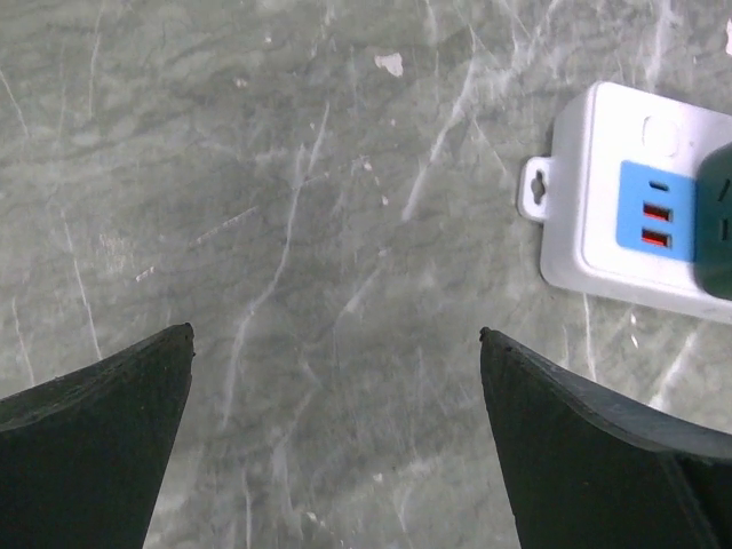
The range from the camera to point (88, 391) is 9.1 cm.
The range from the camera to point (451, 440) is 18.5 cm.
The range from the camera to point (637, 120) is 19.0 cm.
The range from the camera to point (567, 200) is 18.8 cm.
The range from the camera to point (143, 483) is 11.4 cm.
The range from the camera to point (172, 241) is 18.1 cm.
